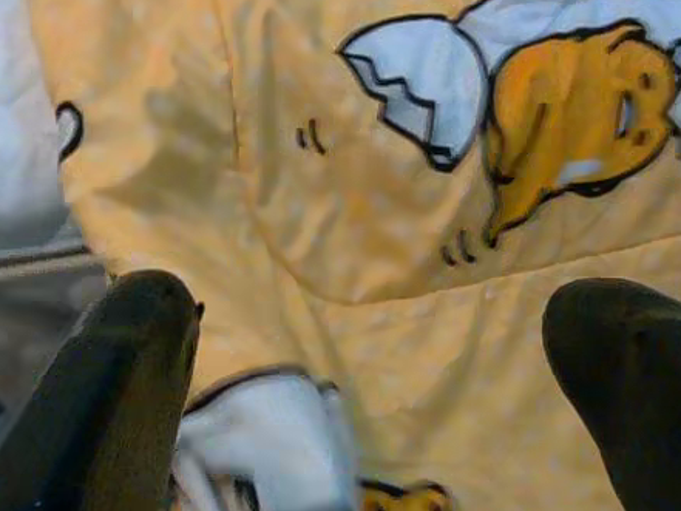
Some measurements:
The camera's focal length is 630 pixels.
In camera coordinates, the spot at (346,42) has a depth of 427 mm.
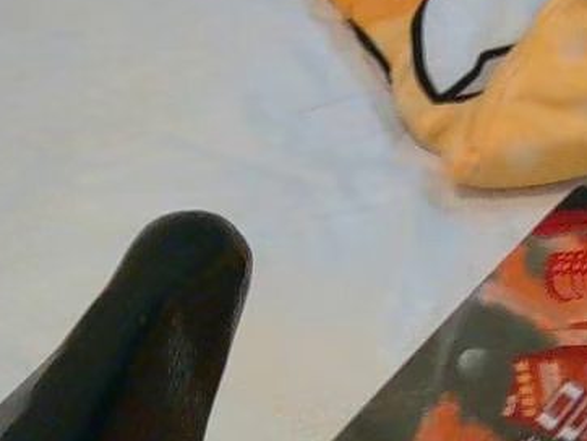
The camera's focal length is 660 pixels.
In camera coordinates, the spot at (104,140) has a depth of 304 mm.
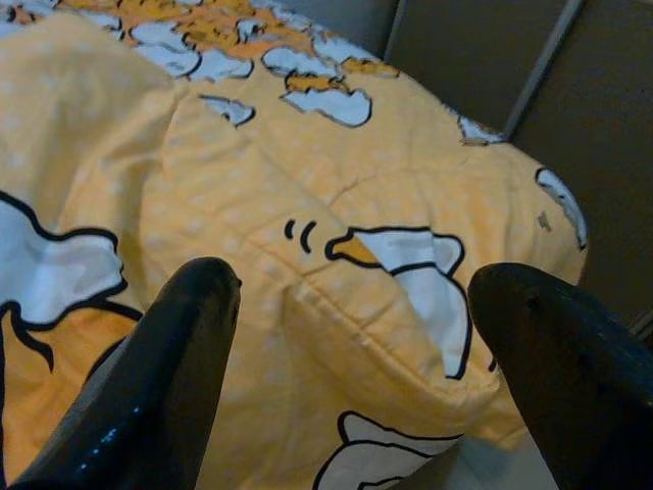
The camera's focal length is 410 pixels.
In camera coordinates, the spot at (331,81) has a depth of 625 mm.
